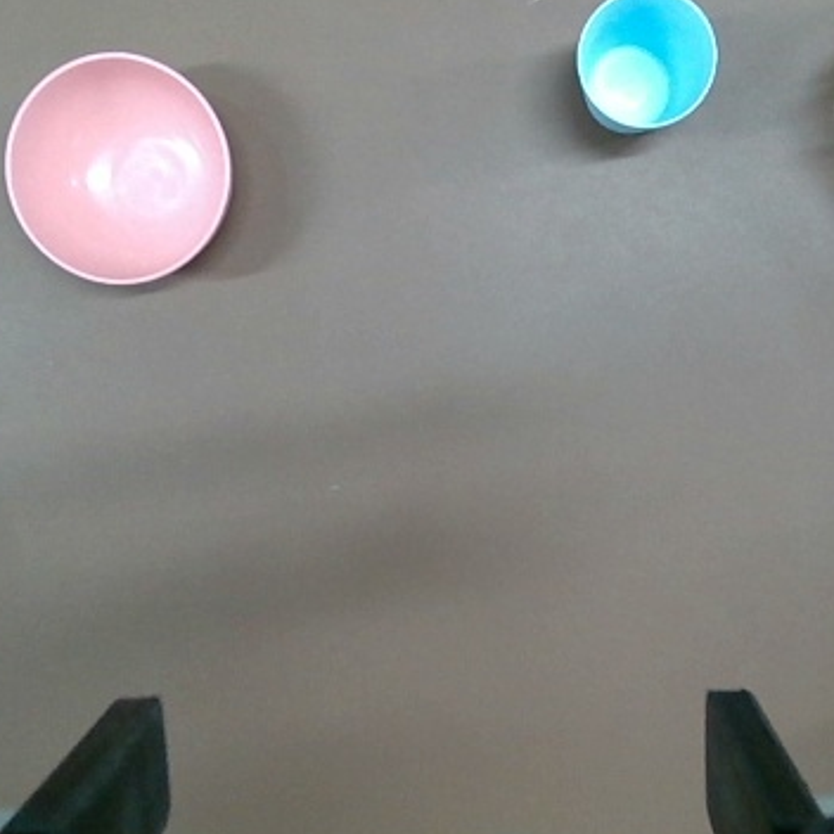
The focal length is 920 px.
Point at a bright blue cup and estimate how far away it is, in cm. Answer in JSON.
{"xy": [645, 58], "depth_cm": 56.6}
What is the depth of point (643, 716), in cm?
61.7
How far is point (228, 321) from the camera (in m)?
0.59
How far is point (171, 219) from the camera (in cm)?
57.8
